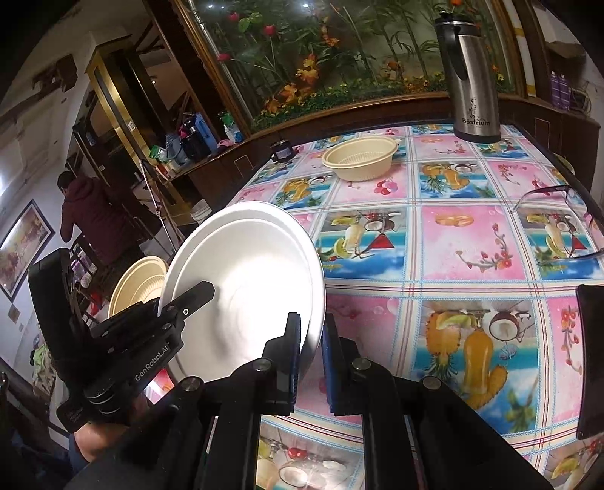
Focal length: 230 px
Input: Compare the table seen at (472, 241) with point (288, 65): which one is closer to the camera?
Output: table seen at (472, 241)
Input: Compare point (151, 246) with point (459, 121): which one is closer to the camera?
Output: point (459, 121)
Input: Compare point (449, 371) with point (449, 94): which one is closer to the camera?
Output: point (449, 371)
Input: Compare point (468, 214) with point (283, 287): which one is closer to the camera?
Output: point (283, 287)
